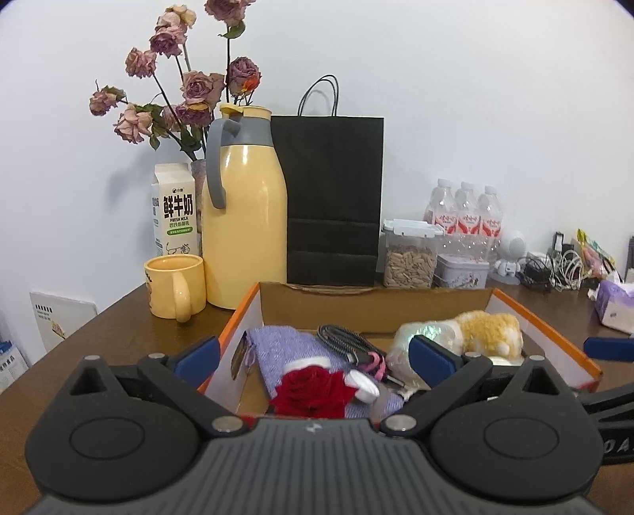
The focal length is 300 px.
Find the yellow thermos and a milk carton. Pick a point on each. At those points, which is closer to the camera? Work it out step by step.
Yellow thermos: at (245, 226), depth ~ 41.8 cm
Milk carton: at (174, 210), depth ~ 49.0 cm
Depths: 41.8 < 49.0
Closer to the camera: yellow thermos
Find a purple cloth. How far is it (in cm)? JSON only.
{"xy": [277, 345], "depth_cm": 27.8}
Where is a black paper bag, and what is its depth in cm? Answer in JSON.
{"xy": [333, 198], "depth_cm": 54.5}
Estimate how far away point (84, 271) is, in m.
0.719
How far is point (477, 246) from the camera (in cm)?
61.2
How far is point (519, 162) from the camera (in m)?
0.603
